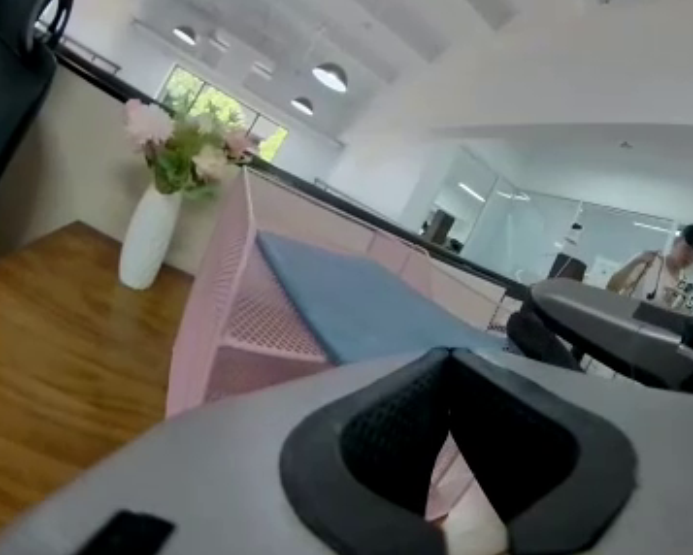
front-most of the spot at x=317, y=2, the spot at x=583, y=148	spot at x=583, y=148
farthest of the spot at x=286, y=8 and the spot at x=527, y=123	spot at x=286, y=8
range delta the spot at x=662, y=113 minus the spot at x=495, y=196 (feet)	-10.2
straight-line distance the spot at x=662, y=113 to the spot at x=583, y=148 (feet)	8.4
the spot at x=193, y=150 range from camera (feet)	1.4
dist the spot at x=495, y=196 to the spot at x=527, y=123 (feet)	7.7
